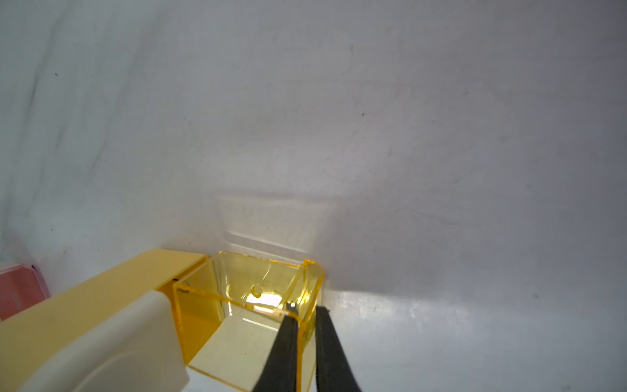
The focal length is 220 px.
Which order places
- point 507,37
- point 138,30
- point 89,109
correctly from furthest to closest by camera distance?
1. point 89,109
2. point 138,30
3. point 507,37

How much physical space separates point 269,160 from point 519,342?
0.120m

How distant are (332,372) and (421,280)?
0.051m

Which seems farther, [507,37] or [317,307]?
[317,307]

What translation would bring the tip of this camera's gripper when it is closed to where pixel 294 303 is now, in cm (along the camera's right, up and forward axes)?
(-0.6, 0.4, 0.8)

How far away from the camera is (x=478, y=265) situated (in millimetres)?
82

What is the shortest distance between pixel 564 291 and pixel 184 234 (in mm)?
171

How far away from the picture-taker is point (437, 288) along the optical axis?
0.089m

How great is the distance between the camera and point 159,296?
0.324ft

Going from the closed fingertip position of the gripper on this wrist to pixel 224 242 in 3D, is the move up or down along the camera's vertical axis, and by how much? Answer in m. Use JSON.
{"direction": "up", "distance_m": 0.026}

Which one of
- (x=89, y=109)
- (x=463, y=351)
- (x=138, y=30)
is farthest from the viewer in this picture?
(x=89, y=109)

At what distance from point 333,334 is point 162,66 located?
0.458 ft

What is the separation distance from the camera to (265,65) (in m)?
0.093

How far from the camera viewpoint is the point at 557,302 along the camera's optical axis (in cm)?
7.6

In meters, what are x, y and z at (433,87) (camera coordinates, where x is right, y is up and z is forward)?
(0.044, 0.035, 0.075)

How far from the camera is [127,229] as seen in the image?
0.150 meters

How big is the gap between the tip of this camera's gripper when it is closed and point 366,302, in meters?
0.029

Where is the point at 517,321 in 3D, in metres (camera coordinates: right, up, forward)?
(0.079, -0.043, 0.081)

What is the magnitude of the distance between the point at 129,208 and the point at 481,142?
190 millimetres

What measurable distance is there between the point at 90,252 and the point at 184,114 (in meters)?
0.148

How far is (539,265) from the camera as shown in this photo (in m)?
0.075

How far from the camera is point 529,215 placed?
0.073m

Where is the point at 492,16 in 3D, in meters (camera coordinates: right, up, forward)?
(0.056, 0.050, 0.066)

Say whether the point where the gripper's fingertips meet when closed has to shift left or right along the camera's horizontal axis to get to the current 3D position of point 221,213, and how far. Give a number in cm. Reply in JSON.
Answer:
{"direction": "left", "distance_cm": 4.6}

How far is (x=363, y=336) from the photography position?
10.6 centimetres

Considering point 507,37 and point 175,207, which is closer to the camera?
point 507,37

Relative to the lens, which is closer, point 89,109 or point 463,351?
point 463,351
